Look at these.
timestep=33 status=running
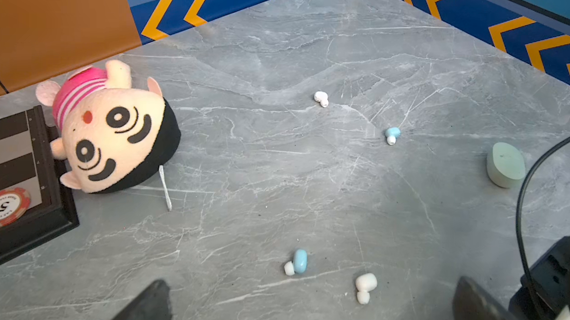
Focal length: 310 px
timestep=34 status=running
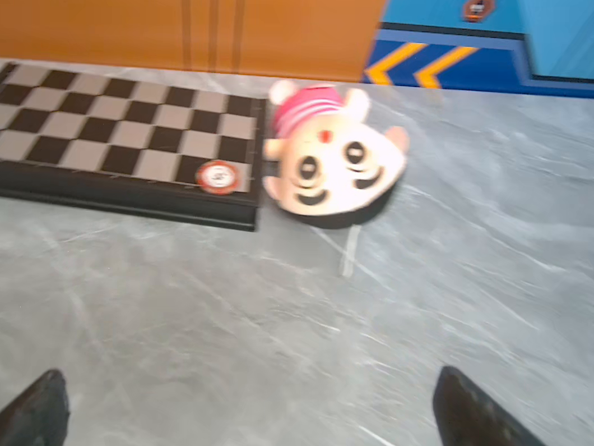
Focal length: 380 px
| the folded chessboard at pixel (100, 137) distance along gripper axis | 30.1 cm |
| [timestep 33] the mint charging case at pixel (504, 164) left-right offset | right: 25.5 cm |
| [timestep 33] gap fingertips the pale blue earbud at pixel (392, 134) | 36.3 cm |
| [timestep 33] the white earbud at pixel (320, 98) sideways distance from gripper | right: 1.8 cm |
